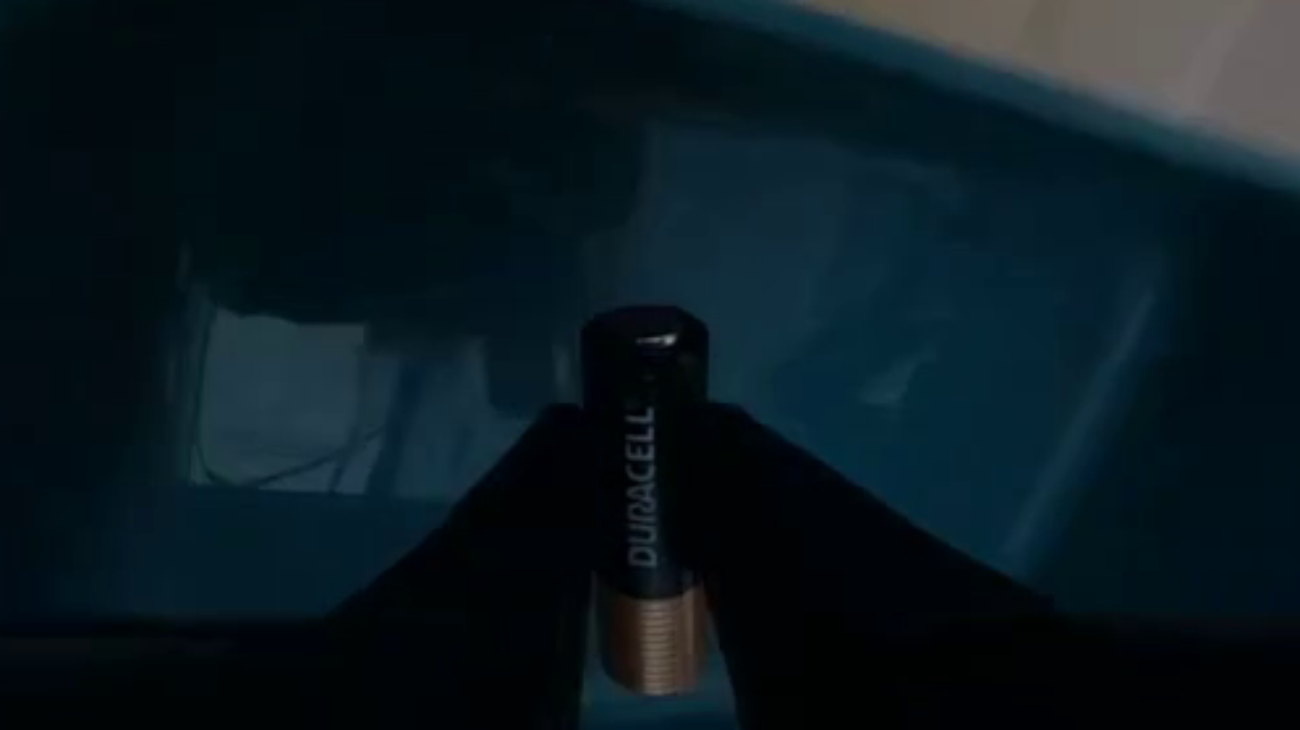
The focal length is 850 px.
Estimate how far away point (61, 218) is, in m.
0.100
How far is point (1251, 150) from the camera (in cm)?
16.6
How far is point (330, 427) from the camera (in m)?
0.123
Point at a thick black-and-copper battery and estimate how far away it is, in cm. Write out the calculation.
Pixel: (642, 341)
Opposite edges: (644, 307), (644, 692)
Apparent size = 692 − 307 = 385 px
Real size ≈ 4.5 cm
Depth = focal length × real size / apparent size = 850 × 4.5 / 385 = 9.9 cm
